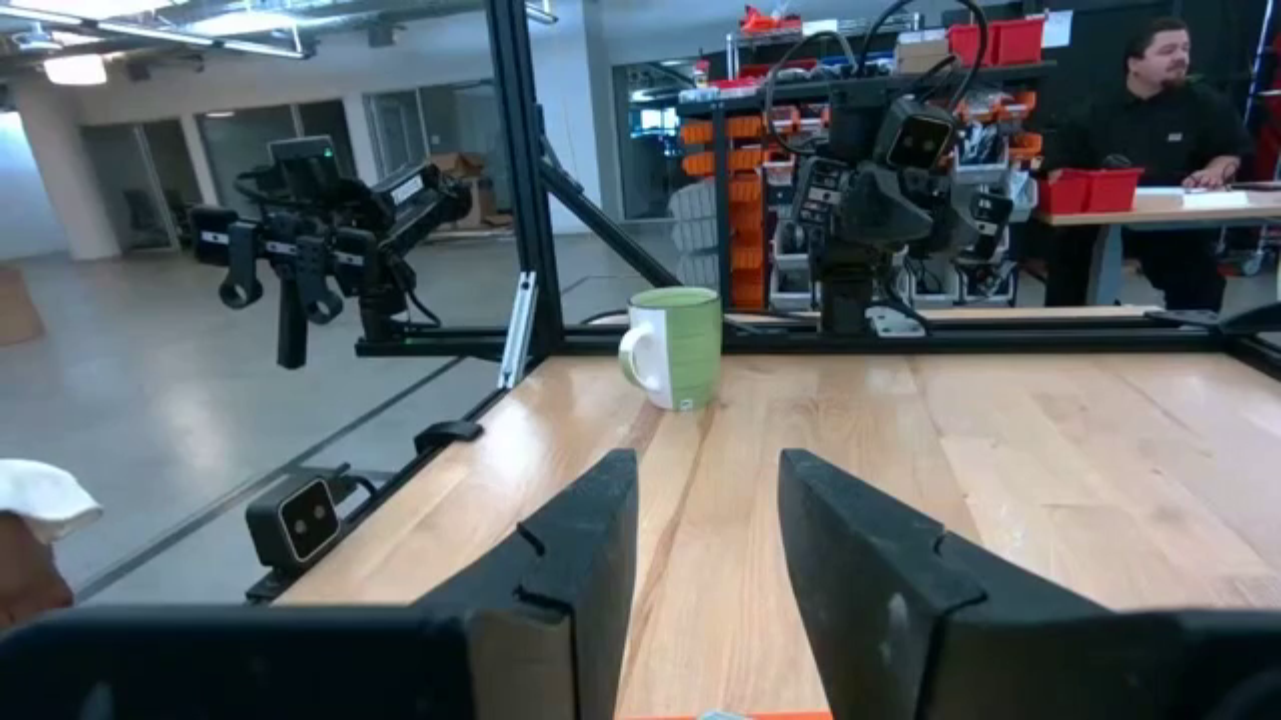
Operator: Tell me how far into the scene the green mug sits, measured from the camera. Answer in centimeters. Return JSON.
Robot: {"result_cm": 58.0}
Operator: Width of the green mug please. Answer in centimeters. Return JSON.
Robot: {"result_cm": 9.4}
